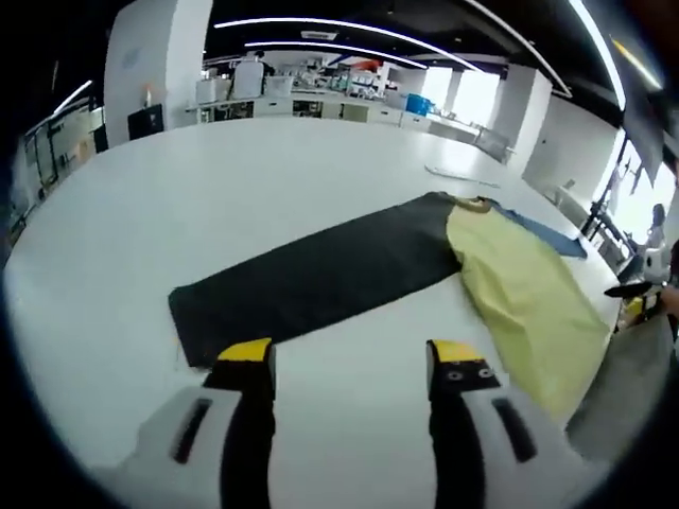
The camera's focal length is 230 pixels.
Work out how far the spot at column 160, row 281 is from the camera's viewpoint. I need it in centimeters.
17.7 centimeters
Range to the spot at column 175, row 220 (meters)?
0.252 meters
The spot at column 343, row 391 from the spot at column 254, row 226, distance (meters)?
0.217 meters
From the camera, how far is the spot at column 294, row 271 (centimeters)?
22.1 centimeters
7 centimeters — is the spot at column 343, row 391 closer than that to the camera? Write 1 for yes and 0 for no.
0
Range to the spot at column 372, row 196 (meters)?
0.368 meters
